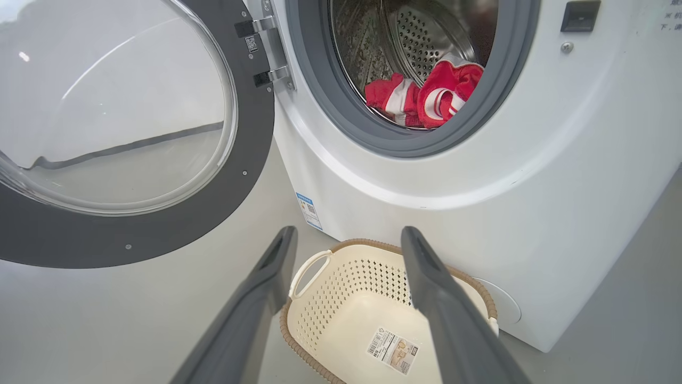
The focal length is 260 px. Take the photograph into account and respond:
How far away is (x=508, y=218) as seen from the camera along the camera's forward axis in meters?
0.295

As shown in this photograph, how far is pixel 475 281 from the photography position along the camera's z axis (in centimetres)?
36.9

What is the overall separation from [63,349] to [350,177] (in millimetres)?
696

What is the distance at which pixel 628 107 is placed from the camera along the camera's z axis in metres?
0.178

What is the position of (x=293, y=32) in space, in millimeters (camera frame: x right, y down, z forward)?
(-69, -241, 392)

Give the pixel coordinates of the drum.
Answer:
(427, 31)

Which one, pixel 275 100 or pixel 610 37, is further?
pixel 275 100

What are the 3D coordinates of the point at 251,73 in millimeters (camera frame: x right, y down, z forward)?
(-142, -191, 419)

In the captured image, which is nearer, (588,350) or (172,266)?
(588,350)

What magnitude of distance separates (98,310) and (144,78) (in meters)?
0.580

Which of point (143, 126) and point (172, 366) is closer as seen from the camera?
point (143, 126)

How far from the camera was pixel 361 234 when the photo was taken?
1.791ft

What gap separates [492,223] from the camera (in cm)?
31.4

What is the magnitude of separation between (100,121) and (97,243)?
0.166 metres

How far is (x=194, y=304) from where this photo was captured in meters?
0.576

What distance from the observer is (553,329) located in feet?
1.104

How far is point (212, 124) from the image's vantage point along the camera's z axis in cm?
42.3

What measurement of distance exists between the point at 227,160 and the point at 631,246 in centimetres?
51.7
